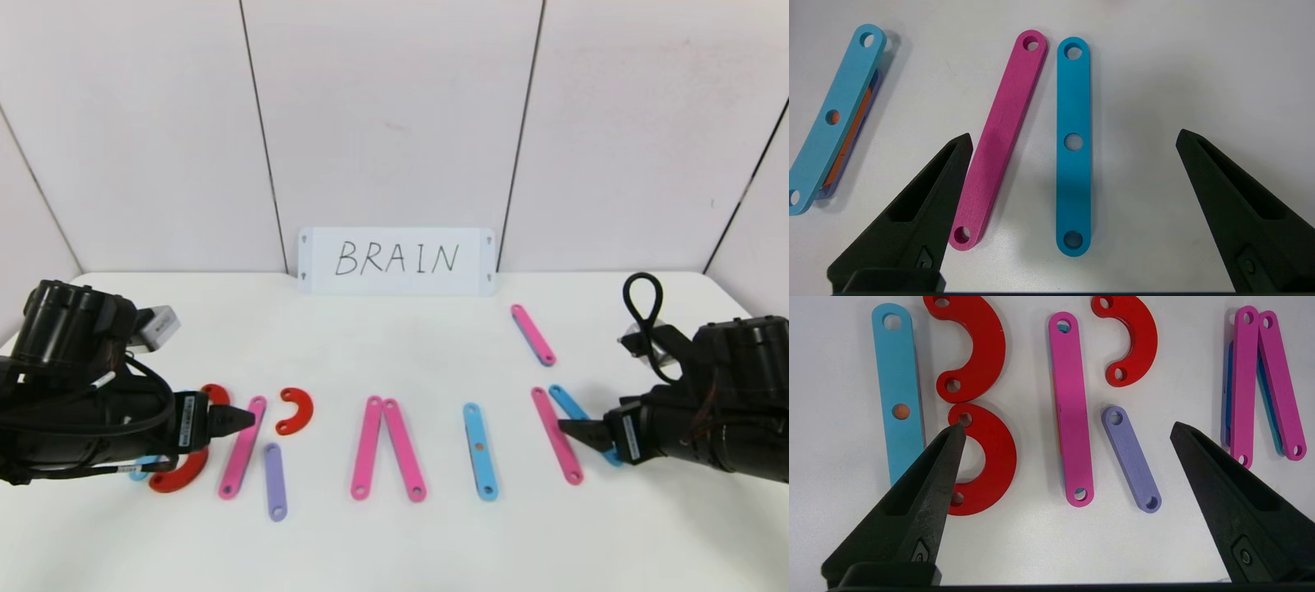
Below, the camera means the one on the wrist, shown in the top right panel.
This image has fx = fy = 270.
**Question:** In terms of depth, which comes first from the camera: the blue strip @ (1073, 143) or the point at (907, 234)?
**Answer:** the point at (907, 234)

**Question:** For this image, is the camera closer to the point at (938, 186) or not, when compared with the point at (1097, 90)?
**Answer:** yes

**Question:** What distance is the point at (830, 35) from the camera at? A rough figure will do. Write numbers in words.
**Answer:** eighteen centimetres

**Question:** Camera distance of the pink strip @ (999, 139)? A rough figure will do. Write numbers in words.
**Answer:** fifteen centimetres

